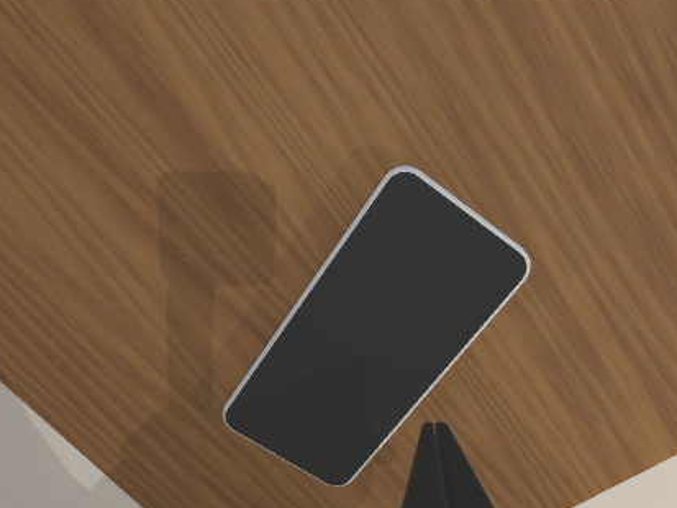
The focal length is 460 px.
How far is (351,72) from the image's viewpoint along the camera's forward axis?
0.19m

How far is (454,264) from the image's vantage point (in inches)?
7.65

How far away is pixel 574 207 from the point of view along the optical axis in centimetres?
18.8

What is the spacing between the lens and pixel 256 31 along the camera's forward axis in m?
0.19

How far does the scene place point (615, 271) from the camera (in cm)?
19.2

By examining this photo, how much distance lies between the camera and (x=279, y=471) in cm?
24.6

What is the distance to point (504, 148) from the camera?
7.36 inches

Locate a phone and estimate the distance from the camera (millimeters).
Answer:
[376, 328], 207 millimeters

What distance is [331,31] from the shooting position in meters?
0.19

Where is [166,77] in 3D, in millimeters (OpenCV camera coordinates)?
(-66, -69, 203)

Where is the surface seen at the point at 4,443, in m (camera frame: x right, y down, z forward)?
(-0.173, 0.101, 0.266)
